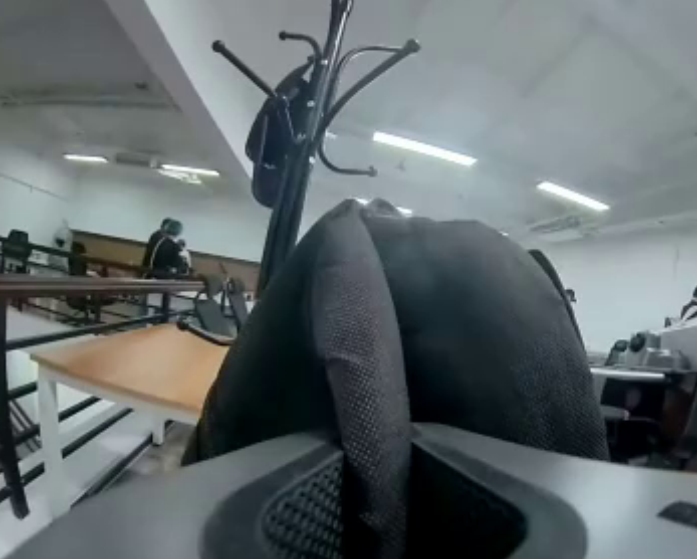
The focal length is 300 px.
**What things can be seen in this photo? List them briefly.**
Coat rack, dark fabric item, wooden-topped table, railing, ceiling lights, people

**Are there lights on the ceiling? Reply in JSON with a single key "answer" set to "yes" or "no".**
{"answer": "yes"}

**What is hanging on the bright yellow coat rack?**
The rack is black; a dark item hangs there.

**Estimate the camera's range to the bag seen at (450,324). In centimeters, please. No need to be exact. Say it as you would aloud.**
twelve centimetres

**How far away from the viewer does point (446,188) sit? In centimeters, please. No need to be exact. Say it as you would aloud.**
four hundred eighty-nine centimetres

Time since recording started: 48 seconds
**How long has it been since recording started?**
It has been 48 seconds since recording started.

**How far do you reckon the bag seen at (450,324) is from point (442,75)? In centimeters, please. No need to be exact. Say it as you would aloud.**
three hundred forty-three centimetres

